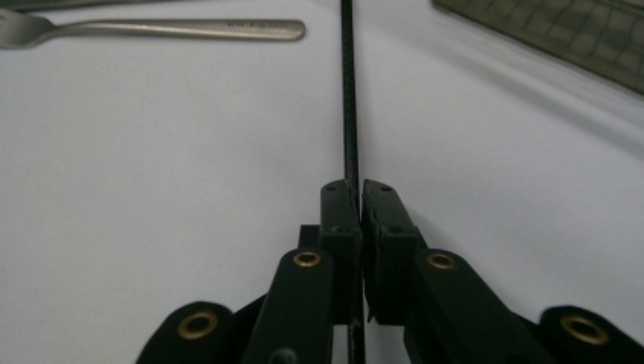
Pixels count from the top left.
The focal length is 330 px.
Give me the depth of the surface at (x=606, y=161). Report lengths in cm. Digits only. 12.6
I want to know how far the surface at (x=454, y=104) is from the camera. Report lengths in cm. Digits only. 14.1
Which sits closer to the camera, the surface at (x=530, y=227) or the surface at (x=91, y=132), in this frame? surface at (x=530, y=227)
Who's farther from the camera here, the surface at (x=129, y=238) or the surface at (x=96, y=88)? surface at (x=96, y=88)
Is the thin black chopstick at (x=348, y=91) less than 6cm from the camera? No
